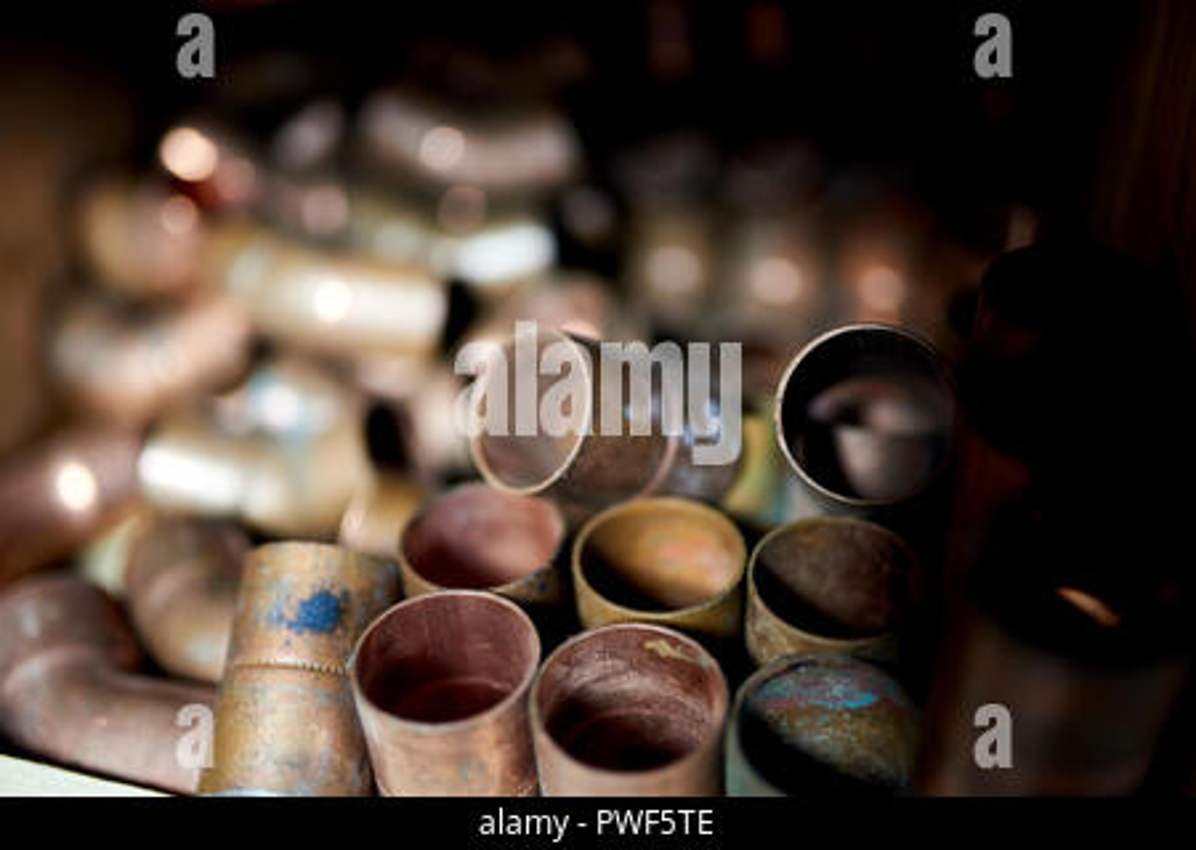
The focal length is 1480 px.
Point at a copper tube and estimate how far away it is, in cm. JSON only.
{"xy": [296, 673], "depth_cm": 22.8}
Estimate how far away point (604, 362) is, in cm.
22.8
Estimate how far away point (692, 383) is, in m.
0.242
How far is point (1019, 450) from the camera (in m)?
0.177
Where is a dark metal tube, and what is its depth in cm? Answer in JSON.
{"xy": [447, 697], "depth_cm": 23.0}
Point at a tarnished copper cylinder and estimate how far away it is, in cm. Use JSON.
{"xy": [586, 436], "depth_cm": 22.1}
